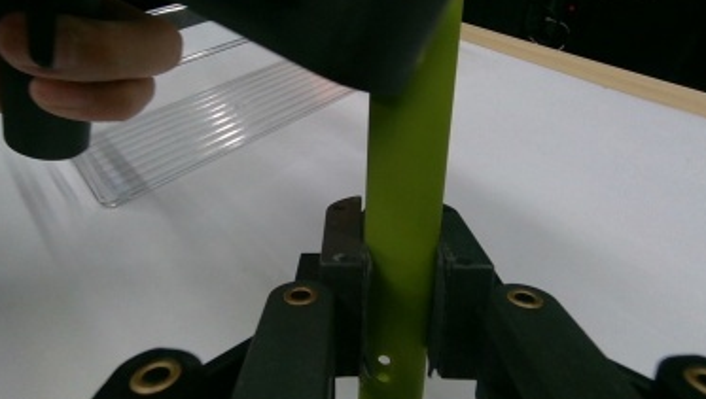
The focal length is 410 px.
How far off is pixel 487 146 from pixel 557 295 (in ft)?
0.407

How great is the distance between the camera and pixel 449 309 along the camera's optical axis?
0.075 metres

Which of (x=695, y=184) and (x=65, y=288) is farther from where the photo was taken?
(x=695, y=184)

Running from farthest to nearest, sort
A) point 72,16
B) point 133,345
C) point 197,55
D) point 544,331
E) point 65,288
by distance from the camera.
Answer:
point 197,55
point 65,288
point 133,345
point 72,16
point 544,331

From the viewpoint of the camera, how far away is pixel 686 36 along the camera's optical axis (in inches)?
43.10

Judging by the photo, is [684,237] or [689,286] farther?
[684,237]

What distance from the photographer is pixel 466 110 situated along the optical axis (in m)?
0.327

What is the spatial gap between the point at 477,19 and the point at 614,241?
1.299 meters

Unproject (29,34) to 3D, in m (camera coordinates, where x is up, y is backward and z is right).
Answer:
(0.051, -0.125, -0.100)

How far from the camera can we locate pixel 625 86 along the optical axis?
38.9 cm

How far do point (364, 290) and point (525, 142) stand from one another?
25.6 centimetres

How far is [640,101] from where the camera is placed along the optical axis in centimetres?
32.8

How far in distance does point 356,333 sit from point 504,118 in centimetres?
28.1

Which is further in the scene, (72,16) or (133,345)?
(133,345)

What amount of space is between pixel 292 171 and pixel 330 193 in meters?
0.036

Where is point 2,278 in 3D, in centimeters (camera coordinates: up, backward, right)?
(-4.3, -21.9, -19.0)

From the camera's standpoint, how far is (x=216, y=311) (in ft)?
0.655

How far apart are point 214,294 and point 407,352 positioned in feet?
0.482

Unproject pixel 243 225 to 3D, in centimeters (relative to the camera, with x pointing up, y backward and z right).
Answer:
(-1.6, -24.2, -6.5)

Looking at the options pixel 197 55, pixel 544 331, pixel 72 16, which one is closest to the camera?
pixel 544 331

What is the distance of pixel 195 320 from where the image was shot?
197 millimetres

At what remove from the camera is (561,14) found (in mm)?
1377

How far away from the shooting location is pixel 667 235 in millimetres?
226
